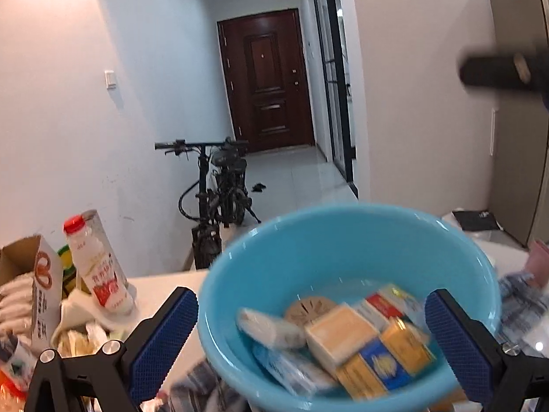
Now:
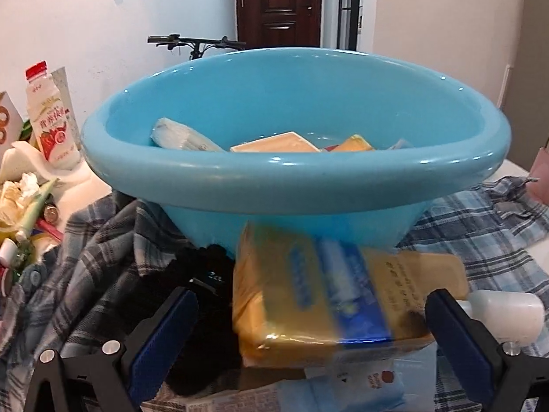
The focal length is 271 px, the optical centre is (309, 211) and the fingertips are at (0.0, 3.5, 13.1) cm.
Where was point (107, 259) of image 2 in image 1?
out of view
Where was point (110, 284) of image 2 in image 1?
out of view
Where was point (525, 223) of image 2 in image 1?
[523, 315]
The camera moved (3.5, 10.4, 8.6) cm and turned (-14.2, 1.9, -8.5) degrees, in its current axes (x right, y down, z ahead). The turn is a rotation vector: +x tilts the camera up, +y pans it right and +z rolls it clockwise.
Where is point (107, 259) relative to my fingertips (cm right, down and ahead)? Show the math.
Same point in image 1: out of view, so can't triangulate
Depth by eye ≈ 14.5 cm
Right of the camera ≈ -13.8 cm
Down from the camera ≈ 3.3 cm
From the fingertips = (right, down, depth) − fingertips = (-13.8, 3.3, 14.5) − (0.0, 3.5, 13.1) = (-13.8, -0.2, 1.4) cm
Between the fingers? no
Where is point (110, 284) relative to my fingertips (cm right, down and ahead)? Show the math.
Same point in image 1: out of view, so can't triangulate
Depth by eye ≈ 14.2 cm
Right of the camera ≈ -13.4 cm
Down from the camera ≈ 4.9 cm
From the fingertips = (right, down, depth) − fingertips = (-13.4, 4.9, 14.2) − (0.0, 3.5, 13.1) = (-13.4, 1.4, 1.1) cm
Between the fingers? no
